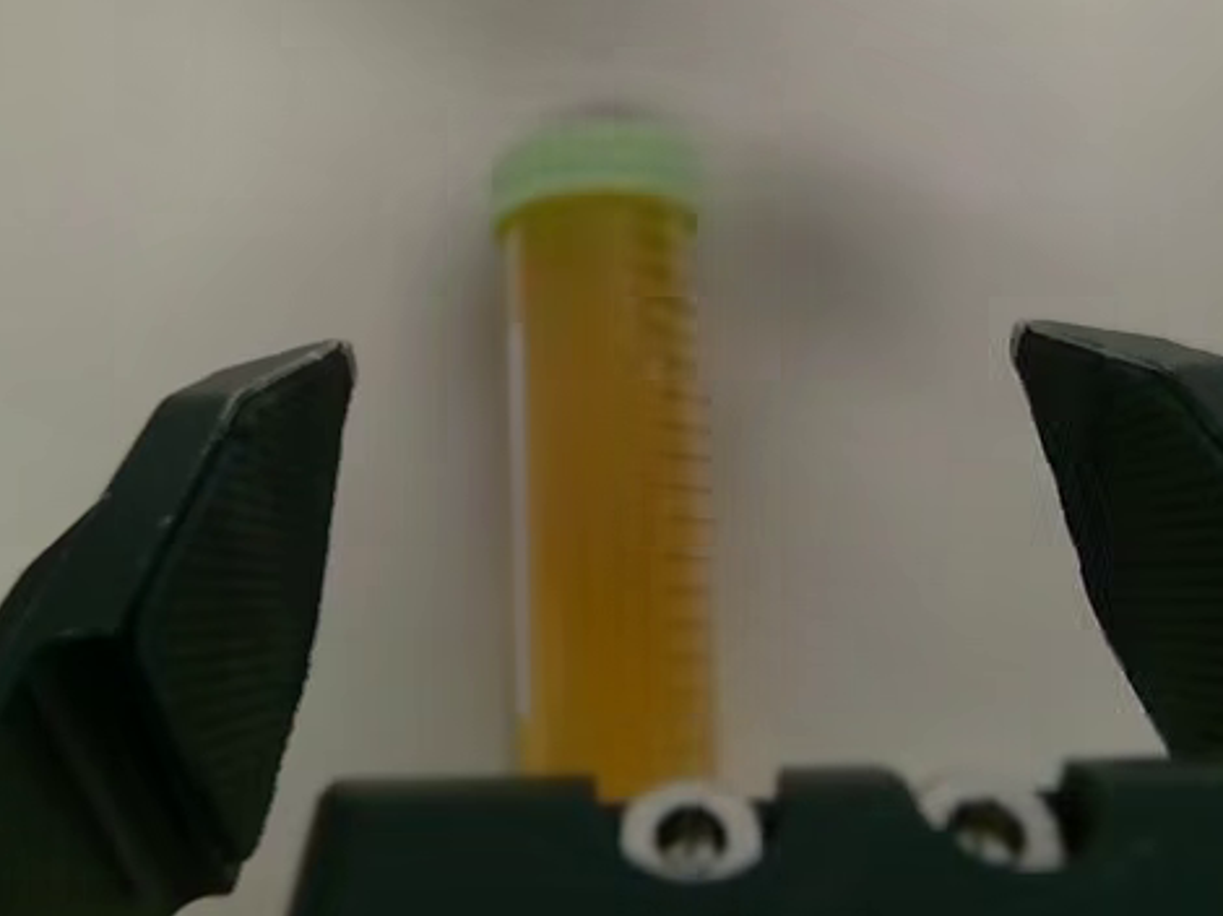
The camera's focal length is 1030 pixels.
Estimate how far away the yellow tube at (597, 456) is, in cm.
14.4
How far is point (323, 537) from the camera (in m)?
0.091
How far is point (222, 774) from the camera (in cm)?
6.8
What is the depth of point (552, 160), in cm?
14.8
